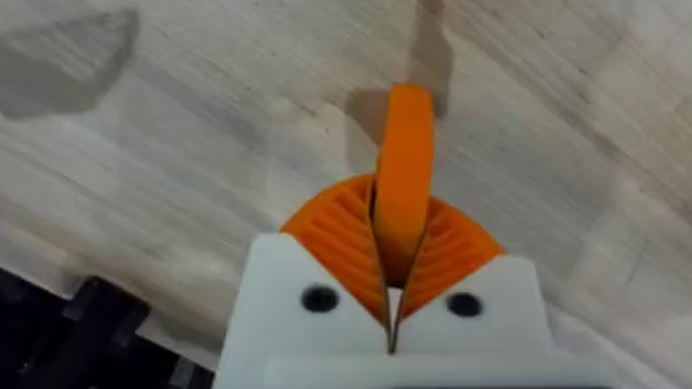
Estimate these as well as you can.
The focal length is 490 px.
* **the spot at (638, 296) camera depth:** 0.279 meters
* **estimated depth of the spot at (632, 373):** 0.314 meters
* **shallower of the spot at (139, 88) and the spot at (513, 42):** the spot at (513, 42)
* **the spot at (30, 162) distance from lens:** 0.291 meters
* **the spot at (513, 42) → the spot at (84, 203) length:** 0.257 meters
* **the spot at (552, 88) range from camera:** 0.219 meters
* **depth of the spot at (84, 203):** 0.303 meters
